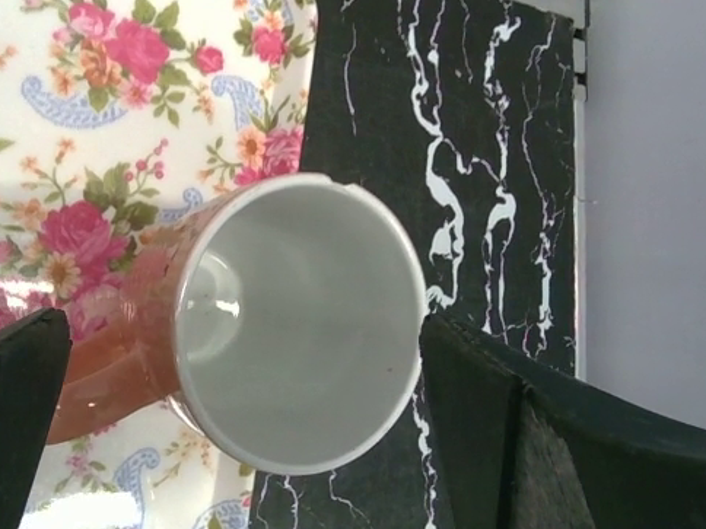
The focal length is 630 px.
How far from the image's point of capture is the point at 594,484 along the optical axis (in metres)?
0.08

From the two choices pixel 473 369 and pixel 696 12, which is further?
pixel 696 12

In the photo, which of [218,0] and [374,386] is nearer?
[374,386]

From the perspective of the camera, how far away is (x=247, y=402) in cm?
20.6

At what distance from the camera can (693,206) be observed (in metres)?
0.39

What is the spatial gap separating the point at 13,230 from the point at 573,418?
0.672 ft

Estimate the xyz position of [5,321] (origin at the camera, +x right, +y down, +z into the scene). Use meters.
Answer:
(-0.127, 0.021, 0.217)

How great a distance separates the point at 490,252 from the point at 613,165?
0.426 feet

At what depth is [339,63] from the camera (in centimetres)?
30.5

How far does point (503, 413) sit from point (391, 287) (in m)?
0.10

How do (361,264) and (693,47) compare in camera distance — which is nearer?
(361,264)

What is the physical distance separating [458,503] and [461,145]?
251mm

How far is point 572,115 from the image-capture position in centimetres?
39.7

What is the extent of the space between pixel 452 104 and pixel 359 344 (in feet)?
0.60

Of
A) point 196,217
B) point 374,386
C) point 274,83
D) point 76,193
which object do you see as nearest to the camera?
point 196,217

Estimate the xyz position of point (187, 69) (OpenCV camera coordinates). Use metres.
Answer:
(-0.070, -0.082, 0.258)

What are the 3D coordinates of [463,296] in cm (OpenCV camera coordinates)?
(5.7, 1.7, 34.6)

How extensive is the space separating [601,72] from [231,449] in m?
0.38

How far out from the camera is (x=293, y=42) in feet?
0.92

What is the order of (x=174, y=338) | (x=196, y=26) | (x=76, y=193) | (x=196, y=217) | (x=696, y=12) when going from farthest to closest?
(x=696, y=12), (x=196, y=26), (x=76, y=193), (x=196, y=217), (x=174, y=338)

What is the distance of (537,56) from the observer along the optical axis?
38.1 centimetres

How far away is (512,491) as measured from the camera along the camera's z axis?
99 mm

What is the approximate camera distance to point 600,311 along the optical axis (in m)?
0.43
